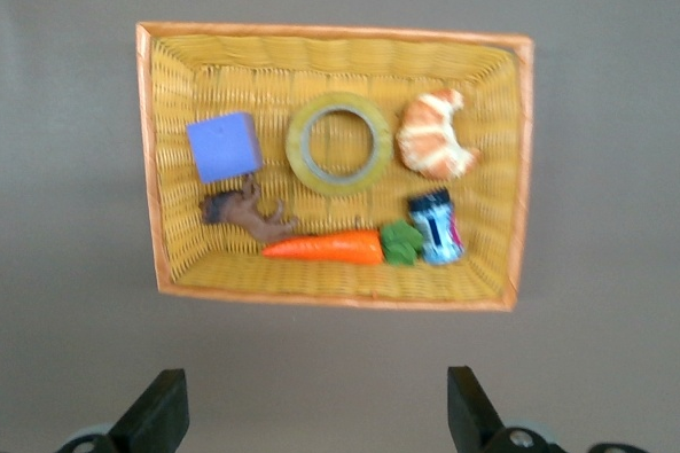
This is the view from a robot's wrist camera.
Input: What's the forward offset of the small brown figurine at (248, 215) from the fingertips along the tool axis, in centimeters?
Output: 33.6 cm
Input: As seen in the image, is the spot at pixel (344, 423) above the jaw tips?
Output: no
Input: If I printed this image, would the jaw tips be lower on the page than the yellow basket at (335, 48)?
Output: yes
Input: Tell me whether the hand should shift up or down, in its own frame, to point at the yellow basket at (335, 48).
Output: up
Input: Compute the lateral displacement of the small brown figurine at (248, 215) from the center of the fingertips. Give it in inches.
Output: left by 3.8 in
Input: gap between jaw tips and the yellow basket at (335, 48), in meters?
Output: 0.362 m
